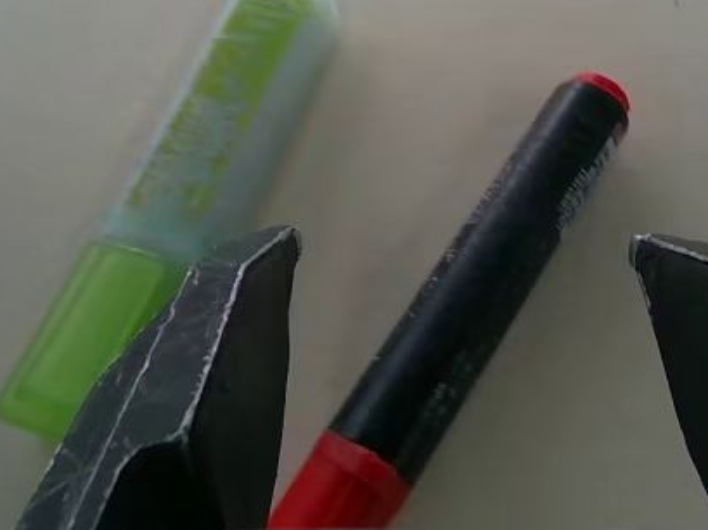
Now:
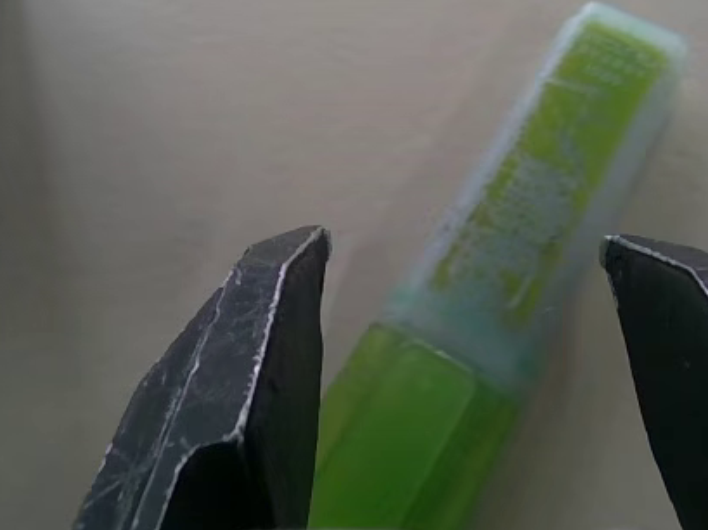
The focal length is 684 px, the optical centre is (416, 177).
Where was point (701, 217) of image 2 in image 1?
[394, 99]
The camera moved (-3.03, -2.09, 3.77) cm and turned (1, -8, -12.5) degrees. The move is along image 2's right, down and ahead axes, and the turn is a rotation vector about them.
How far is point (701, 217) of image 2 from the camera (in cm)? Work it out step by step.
Match in image 1: (394, 99)
Lens distortion: small
Corrected for the turn = (394, 99) rotated by (-1, 8, 12.5) degrees = (505, 118)
Disparity in x = 505 - 701 = -196 px
Pixels from centre = 505 - 416 = 89 px
Depth = (focal length · move right - pixels from centre · move ahead) / disparity = (684 · (-3.03) - 89 · 3.77) / (-196) = (-2072.52 - 335.53) / (-196) = -2408.05 / (-196) = 12.3 cm
